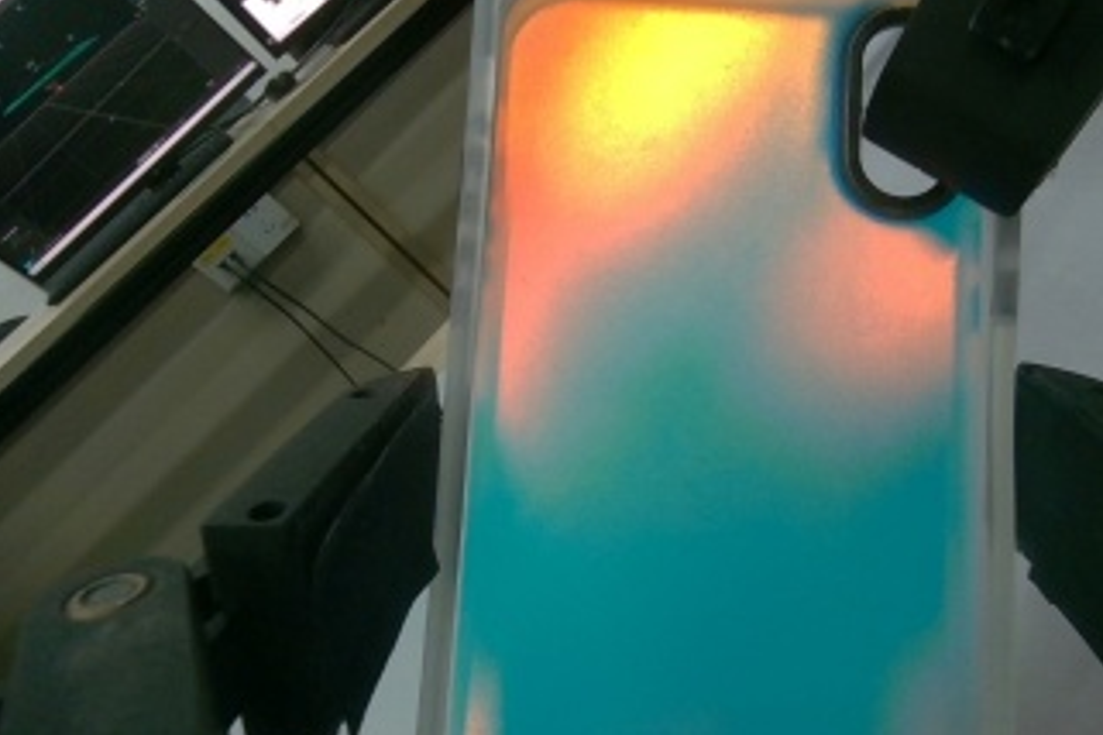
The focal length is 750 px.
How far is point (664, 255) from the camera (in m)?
0.095
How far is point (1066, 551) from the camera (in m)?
0.077
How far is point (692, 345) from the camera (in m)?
0.092
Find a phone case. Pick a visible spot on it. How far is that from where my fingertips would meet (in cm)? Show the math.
Where the fingertips would meet: pixel (714, 414), depth ≈ 11.4 cm
Phone case: pixel (716, 441), depth ≈ 8.9 cm
Ahead = object depth − fingertip depth = 8.9 − 11.4 = -2.5 cm
Right of the fingertips ≈ -0.2 cm
Down from the fingertips ≈ 0.2 cm
Straight-line distance = √(ahead² + right² + down²) = √((-2.5)² + (-0.2)² + 0.2²) = 2.5 cm
